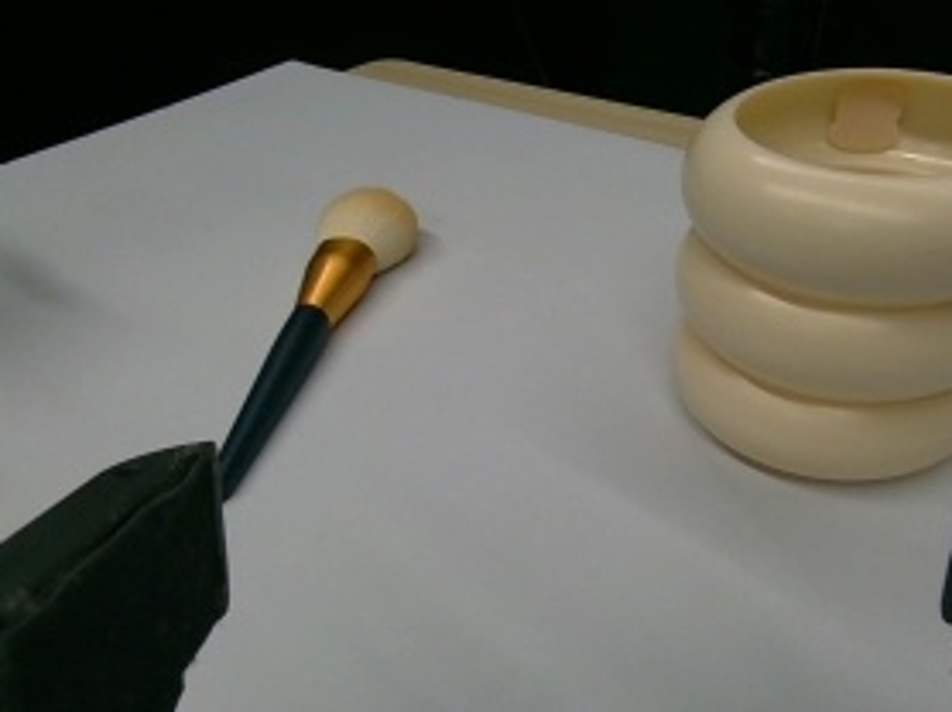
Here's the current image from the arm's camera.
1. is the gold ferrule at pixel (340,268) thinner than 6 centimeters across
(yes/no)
yes
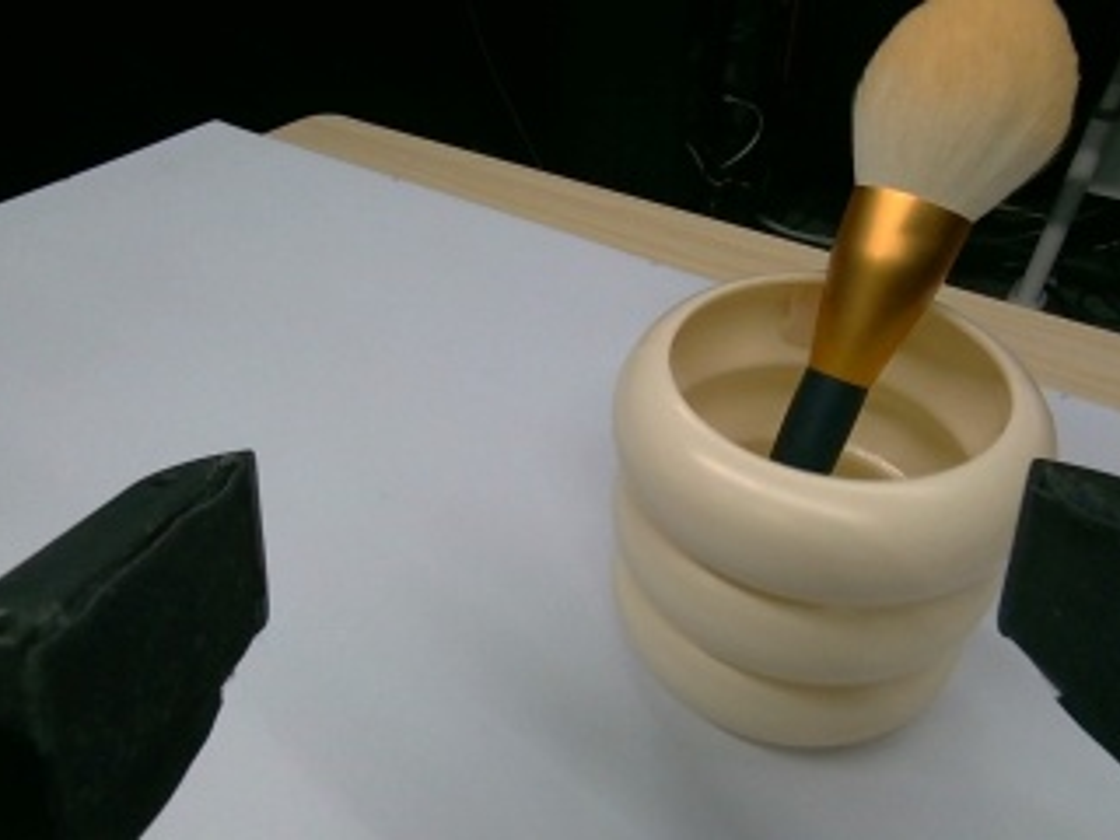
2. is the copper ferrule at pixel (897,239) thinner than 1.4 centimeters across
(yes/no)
no
